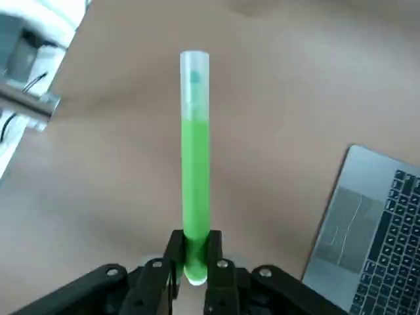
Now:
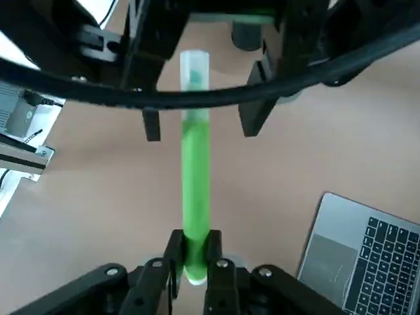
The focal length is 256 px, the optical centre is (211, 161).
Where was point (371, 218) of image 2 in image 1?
[398, 171]
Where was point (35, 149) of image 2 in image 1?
[38, 97]
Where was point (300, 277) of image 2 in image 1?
[324, 229]
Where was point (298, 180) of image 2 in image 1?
[324, 131]
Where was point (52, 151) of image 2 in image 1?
[58, 99]
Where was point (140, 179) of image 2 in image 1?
[156, 129]
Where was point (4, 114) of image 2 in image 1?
[3, 55]
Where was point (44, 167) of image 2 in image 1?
[50, 115]
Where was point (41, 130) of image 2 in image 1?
[46, 73]
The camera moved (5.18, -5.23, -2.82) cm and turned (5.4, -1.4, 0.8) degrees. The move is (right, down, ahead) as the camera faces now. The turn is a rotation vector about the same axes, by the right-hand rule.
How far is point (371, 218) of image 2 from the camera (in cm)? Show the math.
In image 1: (398, 171)
Lens distortion: small
With the camera's turn undone = (398, 171) rotated by (-5.4, 1.4, -0.8) degrees = (410, 193)
Shift in x = 410 - 371 = 39 px
Pixels from centre = 410 - 211 = 199 px
Depth = (focal length * move right - pixels from centre * move ahead) / shift = (256 * 5.18 - 199 * (-2.82)) / 39 = (1326.08 - (-561.18)) / 39 = 1887.26 / 39 = 48.4 cm
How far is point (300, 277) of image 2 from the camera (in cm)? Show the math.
In image 1: (324, 229)
Lens distortion: small
With the camera's turn undone = (324, 229) rotated by (-5.4, 1.4, -0.8) degrees = (336, 255)
Shift in x = 336 - 300 = 36 px
Pixels from centre = 336 - 211 = 125 px
Depth = (focal length * move right - pixels from centre * move ahead) / shift = (256 * 5.18 - 125 * (-2.82)) / 36 = (1326.08 - (-352.5)) / 36 = 1678.58 / 36 = 46.6 cm
